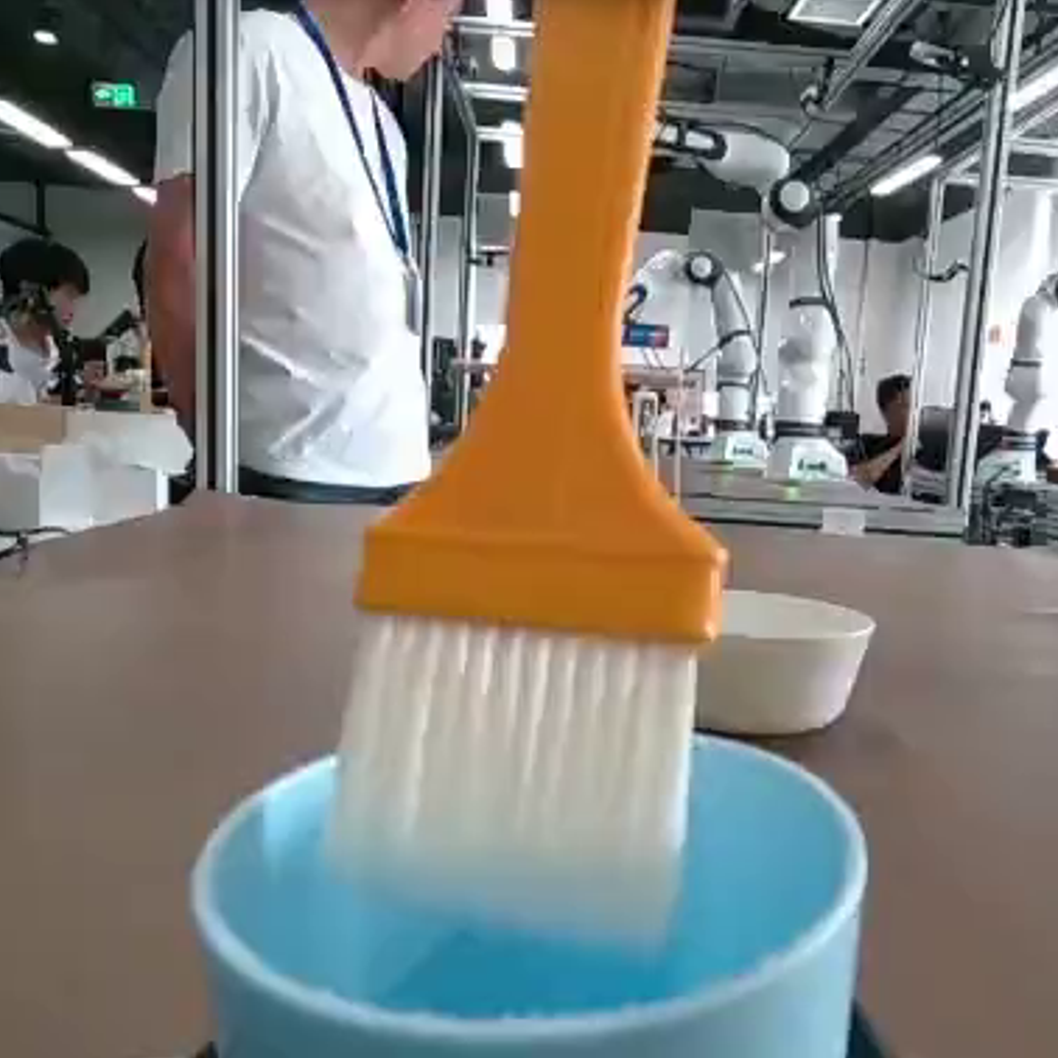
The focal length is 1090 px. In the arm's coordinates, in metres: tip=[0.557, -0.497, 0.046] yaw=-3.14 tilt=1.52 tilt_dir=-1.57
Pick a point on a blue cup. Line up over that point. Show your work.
Blue cup: at (533, 1053)
Spot straight below the gripper: below the picture
Error right in the picture ≈ 0.001 m
Error up in the picture ≈ -0.070 m, ignoring height (the point only appears above the landing spot because of the viewpoint)
Picture right, in the arm's axes = (cos(yaw), sin(yaw)) = (cos(-3.14), sin(-3.14)) = (-1.000, -0.002)
Picture up, in the arm's axes = (-sin(yaw), cos(yaw)) = (0.002, -1.000)
Move = error right · picture right + error up · picture up = 0.001 · (-1.000, -0.002) + (-0.070) · (0.002, -1.000) = (-0.001, 0.070) m
Target = tip + move = (0.557, -0.497) + (-0.001, 0.070) = (0.556, -0.427) m
Distance to move = √((-0.001)² + 0.070²) = 0.070 m
Lined up to begin with (within 0.02 m)? 0.070 ≥ 0.02, so no
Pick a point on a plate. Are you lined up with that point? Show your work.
Plate: at (779, 659)
Spot straight below the gripper: below the picture
Error right in the picture ≈ 0.066 m
Error up in the picture ≈ 0.297 m
Picture right, in the arm's axes = (cos(yaw), sin(yaw)) = (cos(-3.14), sin(-3.14)) = (-1.000, -0.002)
Picture up, in the arm's axes = (-sin(yaw), cos(yaw)) = (0.002, -1.000)
Move = error right · picture right + error up · picture up = 0.066 · (-1.000, -0.002) + 0.297 · (0.002, -1.000) = (-0.065, -0.297) m
Target = tip + move = (0.557, -0.497) + (-0.065, -0.297) = (0.492, -0.794) m
Distance to move = √((-0.065)² + (-0.297)²) = 0.304 m
Lined up (within 0.02 m)? 0.304 ≥ 0.02, so no
